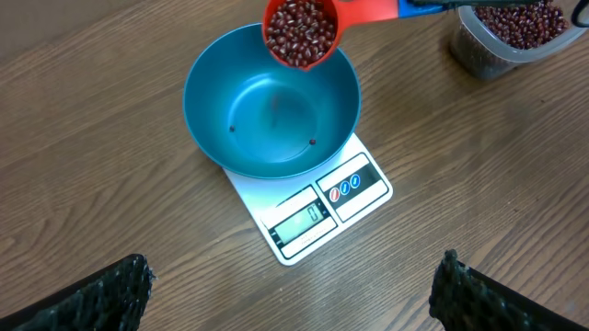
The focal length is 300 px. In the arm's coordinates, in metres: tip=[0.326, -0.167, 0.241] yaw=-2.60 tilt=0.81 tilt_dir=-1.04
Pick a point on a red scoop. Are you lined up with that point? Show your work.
Red scoop: pixel (361, 15)
Going straight down, the gripper lands at: (291, 274)
Offset right in the image ~ 0.048 m
Offset up in the image ~ 0.177 m
Image right, in the arm's axes = (cos(yaw), sin(yaw)) = (cos(-2.60), sin(-2.60)) = (-0.857, -0.516)
Image up, in the arm's axes = (-sin(yaw), cos(yaw)) = (0.516, -0.857)
Move = offset right * image right + offset up * image up = 0.048 * (-0.857, -0.516) + 0.177 * (0.516, -0.857) = (0.050, -0.176) m
Goal = tip + move = (0.326, -0.167) + (0.050, -0.176) = (0.376, -0.343) m
Length of the move = sqrt(0.050**2 + (-0.176)**2) = 0.183 m
Lined up (within 0.02 m)? 0.183 >= 0.02, so no
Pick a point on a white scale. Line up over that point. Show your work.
White scale: pixel (307, 206)
Going straight down, the gripper lands at: (291, 274)
Offset right in the image ~ 0.017 m
Offset up in the image ~ 0.070 m
Image right, in the arm's axes = (cos(yaw), sin(yaw)) = (cos(-2.60), sin(-2.60)) = (-0.857, -0.516)
Image up, in the arm's axes = (-sin(yaw), cos(yaw)) = (0.516, -0.857)
Move = offset right * image right + offset up * image up = 0.017 * (-0.857, -0.516) + 0.070 * (0.516, -0.857) = (0.022, -0.069) m
Goal = tip + move = (0.326, -0.167) + (0.022, -0.069) = (0.348, -0.236) m
Length of the move = sqrt(0.022**2 + (-0.069)**2) = 0.072 m
Lined up before the move (within 0.02 m)? 0.072 >= 0.02, so no
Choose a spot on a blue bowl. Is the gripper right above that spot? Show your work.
Blue bowl: pixel (262, 106)
Going straight down, the gripper lands at: (291, 274)
Offset right in the image ~ -0.035 m
Offset up in the image ~ 0.184 m
Image right, in the arm's axes = (cos(yaw), sin(yaw)) = (cos(-2.60), sin(-2.60)) = (-0.857, -0.516)
Image up, in the arm's axes = (-sin(yaw), cos(yaw)) = (0.516, -0.857)
Move = offset right * image right + offset up * image up = -0.035 * (-0.857, -0.516) + 0.184 * (0.516, -0.857) = (0.125, -0.140) m
Goal = tip + move = (0.326, -0.167) + (0.125, -0.140) = (0.451, -0.307) m
Length of the move = sqrt(0.125**2 + (-0.140)**2) = 0.188 m
Lined up (within 0.02 m)? 0.188 >= 0.02, so no
